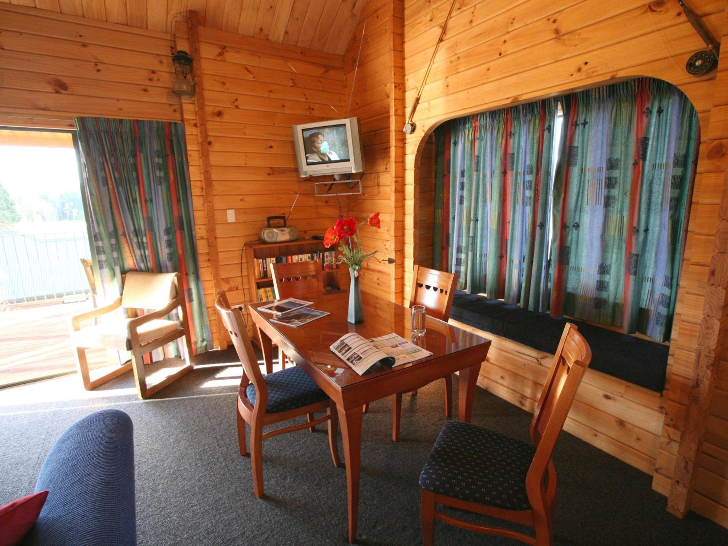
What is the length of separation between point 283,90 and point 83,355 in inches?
113

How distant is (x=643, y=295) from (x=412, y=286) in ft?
4.37

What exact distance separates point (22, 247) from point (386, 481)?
4618 mm

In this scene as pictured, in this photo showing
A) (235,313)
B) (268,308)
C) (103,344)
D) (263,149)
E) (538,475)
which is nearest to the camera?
(538,475)

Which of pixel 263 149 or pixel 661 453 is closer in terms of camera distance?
pixel 661 453

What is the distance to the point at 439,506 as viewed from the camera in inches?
68.1

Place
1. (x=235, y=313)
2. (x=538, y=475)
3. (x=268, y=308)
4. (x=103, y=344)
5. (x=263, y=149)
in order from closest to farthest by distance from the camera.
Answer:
(x=538, y=475)
(x=235, y=313)
(x=268, y=308)
(x=103, y=344)
(x=263, y=149)

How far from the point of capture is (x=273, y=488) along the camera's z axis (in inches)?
73.0

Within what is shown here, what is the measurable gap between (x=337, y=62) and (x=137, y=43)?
1.81m

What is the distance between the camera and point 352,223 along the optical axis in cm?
189

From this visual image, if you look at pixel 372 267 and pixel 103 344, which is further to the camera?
pixel 372 267

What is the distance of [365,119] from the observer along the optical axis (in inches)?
142

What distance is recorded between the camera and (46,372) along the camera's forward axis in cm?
313

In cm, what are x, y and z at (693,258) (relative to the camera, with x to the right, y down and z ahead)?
(141, -6, 158)

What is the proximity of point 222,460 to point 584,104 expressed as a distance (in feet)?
9.79

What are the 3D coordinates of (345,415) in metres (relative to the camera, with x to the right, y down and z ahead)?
(-0.07, 0.55, 1.42)

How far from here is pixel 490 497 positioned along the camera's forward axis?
1227 mm

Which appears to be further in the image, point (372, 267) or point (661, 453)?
point (372, 267)

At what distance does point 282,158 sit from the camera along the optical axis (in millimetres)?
3701

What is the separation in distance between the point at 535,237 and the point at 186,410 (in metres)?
2.74

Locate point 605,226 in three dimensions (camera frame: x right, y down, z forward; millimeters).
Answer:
(1463, -283, 2234)

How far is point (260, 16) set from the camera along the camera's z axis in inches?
127

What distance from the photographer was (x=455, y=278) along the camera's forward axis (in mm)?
2262
